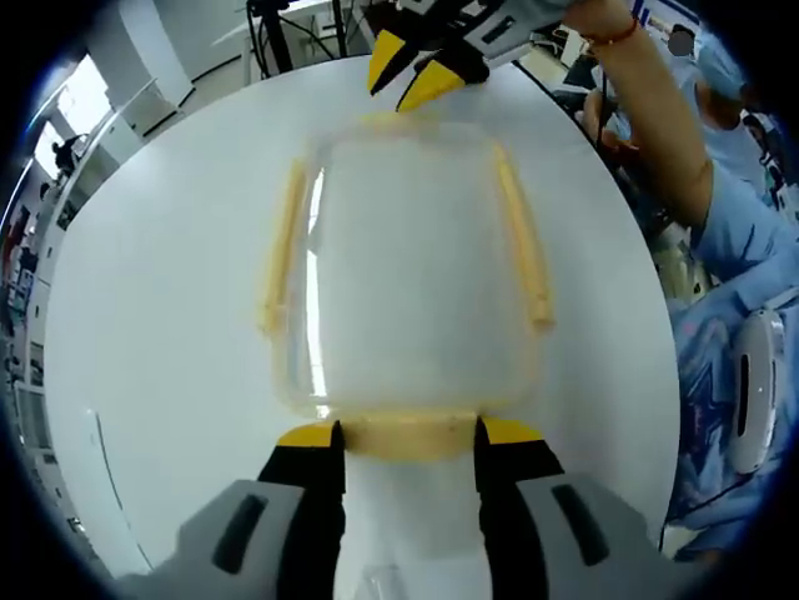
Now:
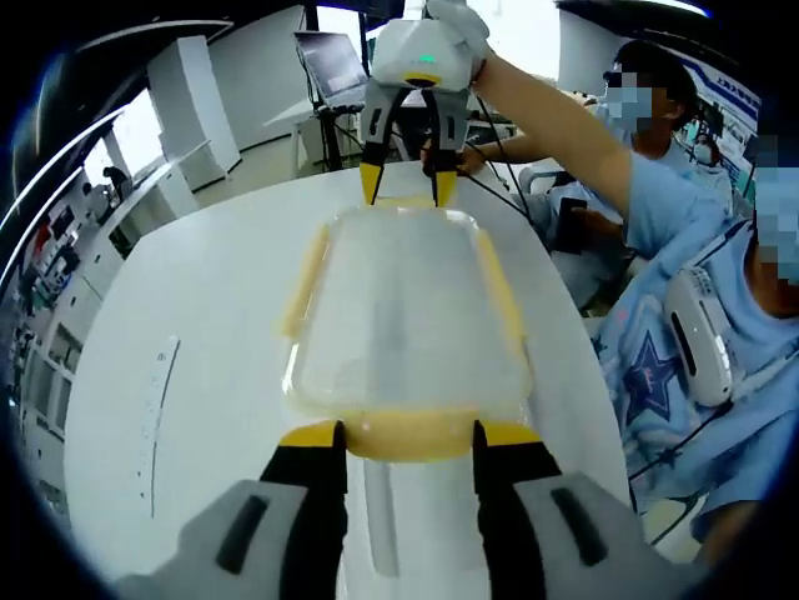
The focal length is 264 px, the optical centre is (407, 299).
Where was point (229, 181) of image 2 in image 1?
[181, 114]
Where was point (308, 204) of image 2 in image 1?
[216, 136]
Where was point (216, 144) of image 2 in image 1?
[163, 80]
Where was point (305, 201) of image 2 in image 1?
[212, 133]
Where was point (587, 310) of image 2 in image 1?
hidden
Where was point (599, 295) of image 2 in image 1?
hidden
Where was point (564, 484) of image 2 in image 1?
on the gripper
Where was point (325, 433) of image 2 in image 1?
on the gripper
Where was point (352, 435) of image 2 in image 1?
on the gripper
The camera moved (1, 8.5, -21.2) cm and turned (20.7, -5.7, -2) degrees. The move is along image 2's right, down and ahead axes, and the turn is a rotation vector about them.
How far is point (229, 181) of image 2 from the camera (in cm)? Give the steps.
In image 1: (181, 114)
Lens distortion: too large to triangulate
Depth ≈ 266.7 cm
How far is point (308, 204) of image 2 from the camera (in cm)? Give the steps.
In image 1: (216, 136)
Lens distortion: too large to triangulate
Depth ≈ 47.8 cm
